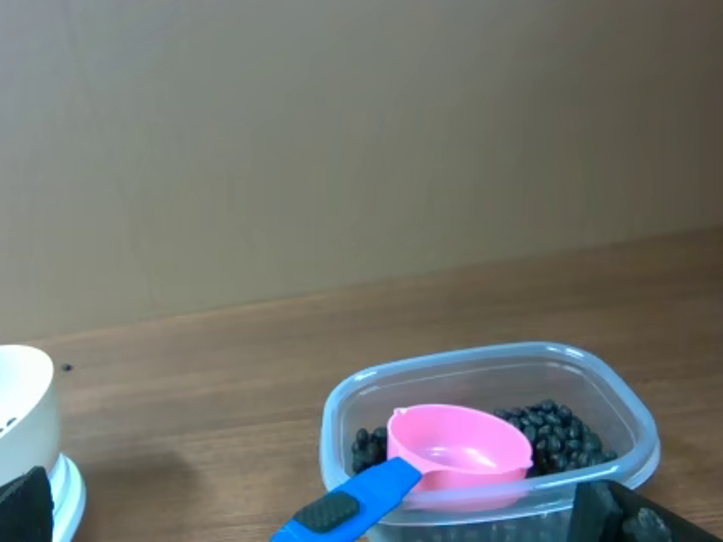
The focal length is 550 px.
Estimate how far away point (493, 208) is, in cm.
58.7
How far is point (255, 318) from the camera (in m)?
0.604
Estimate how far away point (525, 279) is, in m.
0.571
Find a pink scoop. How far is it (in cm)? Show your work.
Pixel: (467, 449)
Edges: (387, 447), (530, 447)
Size in the image = 530 - 387 = 143 px
Real size ~ 7.4 cm
Distance from the camera = focal length * real size / size in the image = 550 * 7.4 / 143 = 28.5 cm
